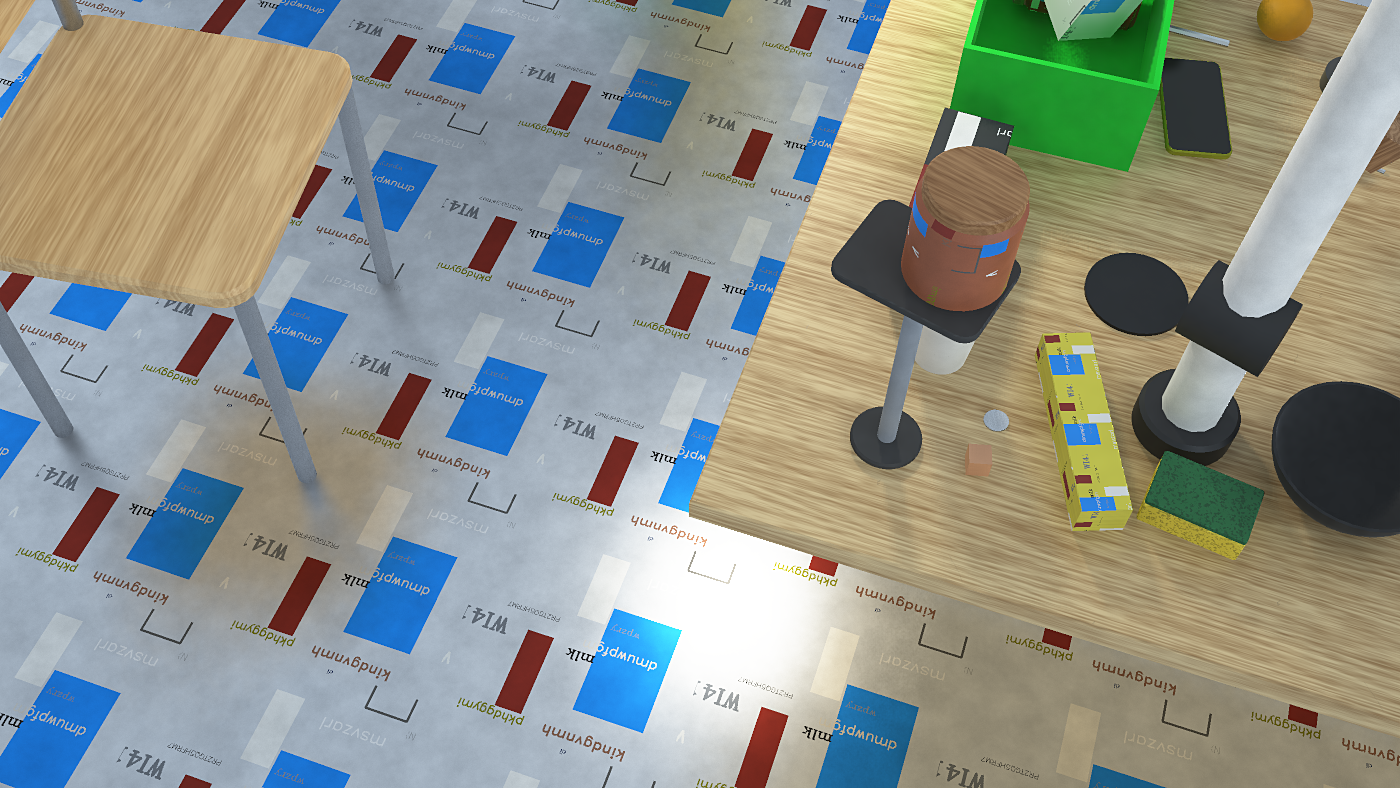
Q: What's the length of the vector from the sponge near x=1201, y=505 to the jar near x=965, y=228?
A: 0.42m
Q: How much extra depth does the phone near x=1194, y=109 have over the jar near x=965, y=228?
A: 0.56m
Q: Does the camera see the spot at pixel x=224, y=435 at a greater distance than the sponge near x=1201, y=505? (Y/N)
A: Y
